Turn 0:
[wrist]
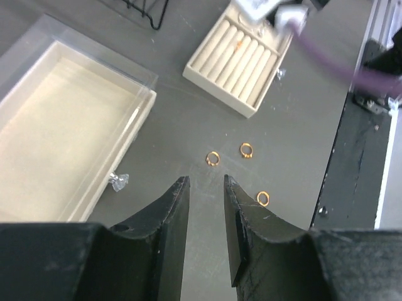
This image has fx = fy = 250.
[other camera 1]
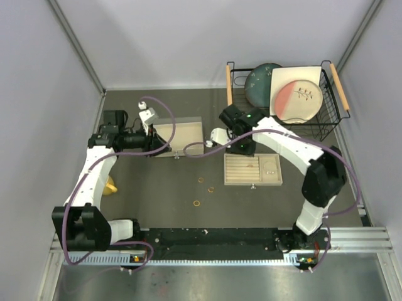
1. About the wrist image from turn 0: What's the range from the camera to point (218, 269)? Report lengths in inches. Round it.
13 in
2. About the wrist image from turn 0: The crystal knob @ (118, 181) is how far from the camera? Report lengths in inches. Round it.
11 in
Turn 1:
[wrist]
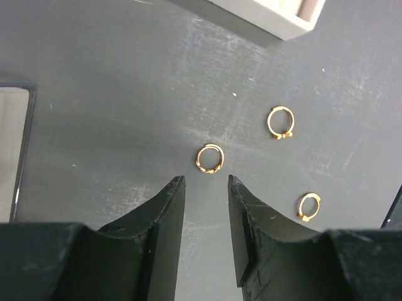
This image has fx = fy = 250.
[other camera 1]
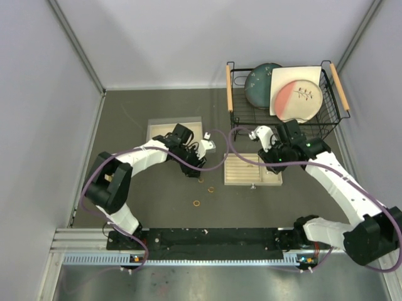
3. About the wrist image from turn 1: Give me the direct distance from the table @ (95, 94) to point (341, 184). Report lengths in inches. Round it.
8 in
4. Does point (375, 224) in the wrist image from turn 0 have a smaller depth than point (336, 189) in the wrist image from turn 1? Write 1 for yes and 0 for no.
0
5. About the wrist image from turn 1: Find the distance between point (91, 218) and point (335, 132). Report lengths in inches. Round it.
8 in
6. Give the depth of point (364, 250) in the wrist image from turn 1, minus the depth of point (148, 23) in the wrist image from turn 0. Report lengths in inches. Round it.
-15 in
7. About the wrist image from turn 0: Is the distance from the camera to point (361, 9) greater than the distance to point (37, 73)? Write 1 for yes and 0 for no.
1
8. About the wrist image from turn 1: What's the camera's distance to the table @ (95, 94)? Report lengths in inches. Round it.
6 in
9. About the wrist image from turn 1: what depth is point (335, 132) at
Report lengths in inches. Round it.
8 in
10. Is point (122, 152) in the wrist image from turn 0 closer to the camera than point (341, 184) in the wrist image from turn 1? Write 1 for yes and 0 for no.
0
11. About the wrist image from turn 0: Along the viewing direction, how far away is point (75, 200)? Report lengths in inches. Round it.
10 in
